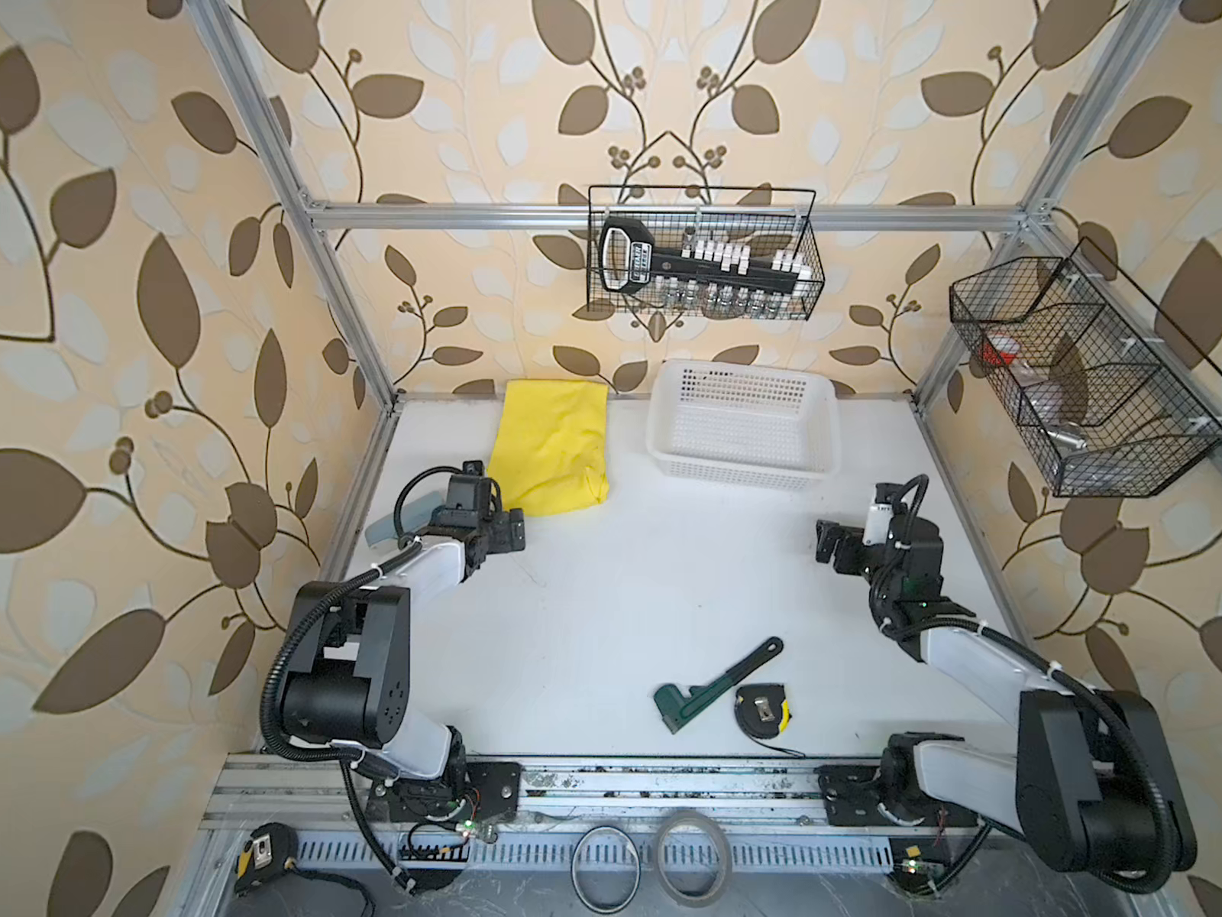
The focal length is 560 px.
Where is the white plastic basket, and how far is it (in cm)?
(727, 422), 118.7 cm
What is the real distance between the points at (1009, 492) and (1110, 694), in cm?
65.4
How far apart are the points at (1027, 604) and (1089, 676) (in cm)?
15.3
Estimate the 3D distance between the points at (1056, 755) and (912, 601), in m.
0.270
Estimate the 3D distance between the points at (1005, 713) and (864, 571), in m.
0.285
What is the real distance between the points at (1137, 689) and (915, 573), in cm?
38.2
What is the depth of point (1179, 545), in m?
0.689
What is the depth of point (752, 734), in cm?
79.5
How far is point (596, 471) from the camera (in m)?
1.036
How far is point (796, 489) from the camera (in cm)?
104.5
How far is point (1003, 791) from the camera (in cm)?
50.9
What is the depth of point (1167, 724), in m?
0.717
